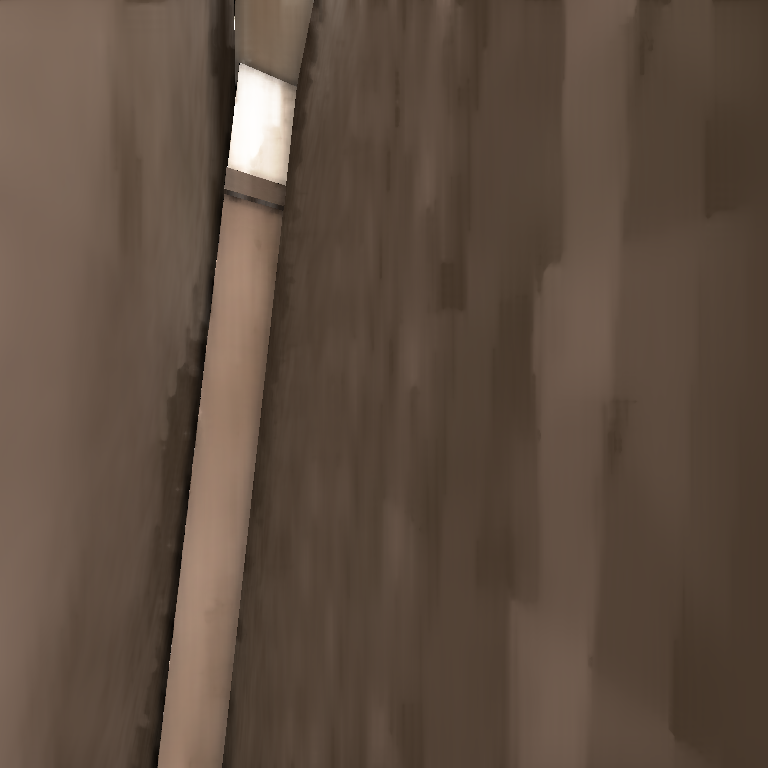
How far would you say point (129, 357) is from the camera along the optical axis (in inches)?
11.13

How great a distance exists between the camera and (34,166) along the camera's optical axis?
0.454ft

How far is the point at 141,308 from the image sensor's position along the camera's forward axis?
300 millimetres

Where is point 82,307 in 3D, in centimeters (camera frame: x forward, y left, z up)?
(19.2, 16.7, 4.2)

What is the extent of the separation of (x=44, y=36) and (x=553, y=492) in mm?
238

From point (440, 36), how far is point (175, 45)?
1.078 ft

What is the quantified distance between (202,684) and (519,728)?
1.017 m

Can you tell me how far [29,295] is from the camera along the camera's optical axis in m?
0.144

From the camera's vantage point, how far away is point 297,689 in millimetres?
227

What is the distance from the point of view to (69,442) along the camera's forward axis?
7.66 inches

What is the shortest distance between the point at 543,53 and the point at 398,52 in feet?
0.437

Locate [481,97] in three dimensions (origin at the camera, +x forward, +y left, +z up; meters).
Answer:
(0.101, -0.028, 0.084)

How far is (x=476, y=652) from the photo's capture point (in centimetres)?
7.9

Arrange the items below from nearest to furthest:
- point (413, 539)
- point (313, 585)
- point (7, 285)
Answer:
1. point (413, 539)
2. point (7, 285)
3. point (313, 585)

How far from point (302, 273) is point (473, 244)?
1.143ft

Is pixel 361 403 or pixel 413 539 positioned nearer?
pixel 413 539

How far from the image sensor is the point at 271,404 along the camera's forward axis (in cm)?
59.6

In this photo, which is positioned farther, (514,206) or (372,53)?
(372,53)

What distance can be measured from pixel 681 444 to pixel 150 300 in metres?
0.390

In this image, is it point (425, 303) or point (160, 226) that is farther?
point (160, 226)

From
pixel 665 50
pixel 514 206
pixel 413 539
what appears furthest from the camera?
pixel 413 539

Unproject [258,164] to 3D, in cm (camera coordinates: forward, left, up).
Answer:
(81.0, 29.4, 51.4)

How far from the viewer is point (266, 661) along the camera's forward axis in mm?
357
